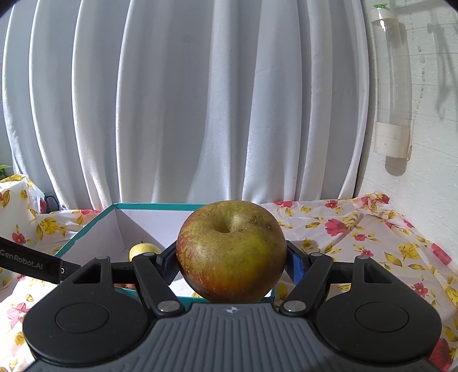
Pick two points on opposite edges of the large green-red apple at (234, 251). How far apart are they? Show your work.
Real span: about 6.0 cm
Edge pixels: (175, 251), (287, 251)
Apparent span = 287 - 175 = 112 px
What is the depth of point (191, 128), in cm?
51.2
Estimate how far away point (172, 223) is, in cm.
38.2
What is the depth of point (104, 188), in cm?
51.1
